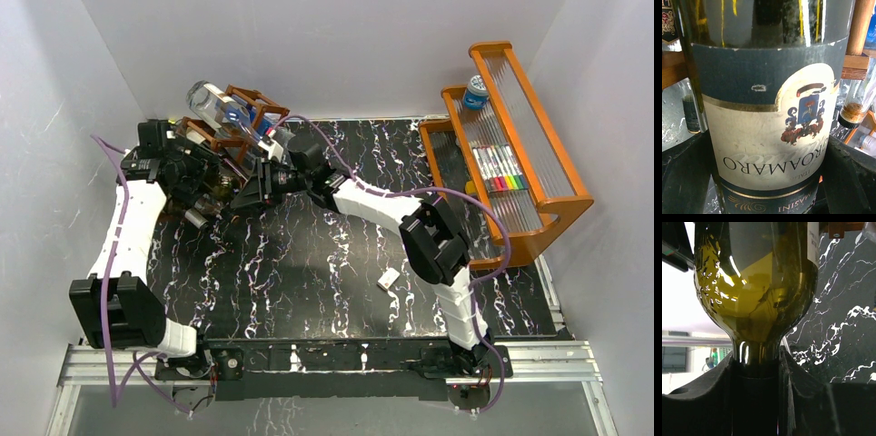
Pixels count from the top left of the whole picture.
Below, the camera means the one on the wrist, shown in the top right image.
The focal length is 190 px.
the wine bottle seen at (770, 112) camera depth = 7.4 centimeters
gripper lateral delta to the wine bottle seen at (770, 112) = right by 0.3 centimeters
